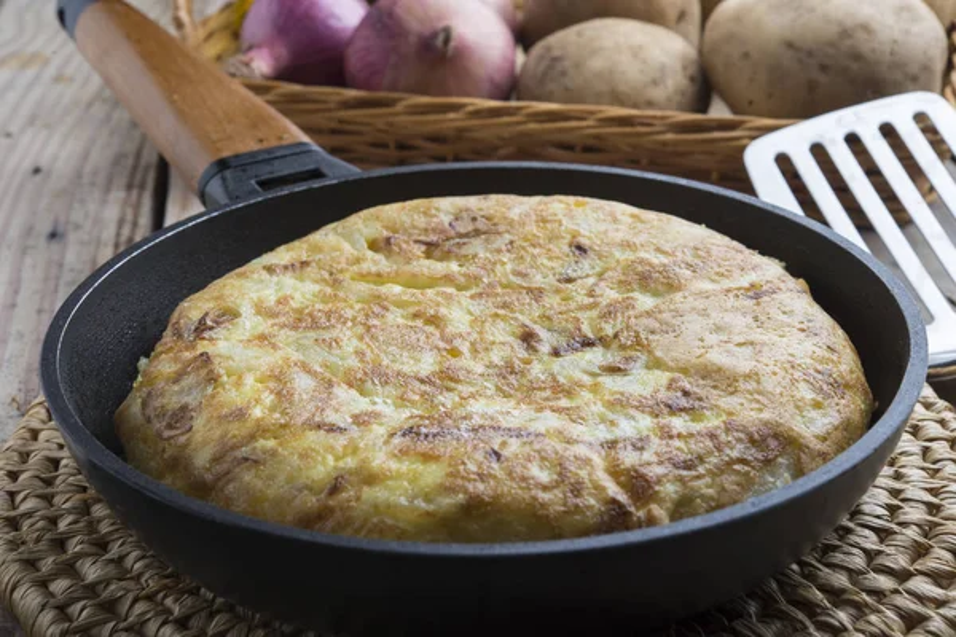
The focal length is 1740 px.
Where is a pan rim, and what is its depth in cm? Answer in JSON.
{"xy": [486, 550], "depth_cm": 41.3}
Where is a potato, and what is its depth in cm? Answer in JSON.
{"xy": [615, 67], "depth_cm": 77.7}
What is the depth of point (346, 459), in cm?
45.6
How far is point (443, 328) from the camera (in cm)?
50.9
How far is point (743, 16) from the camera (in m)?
0.781
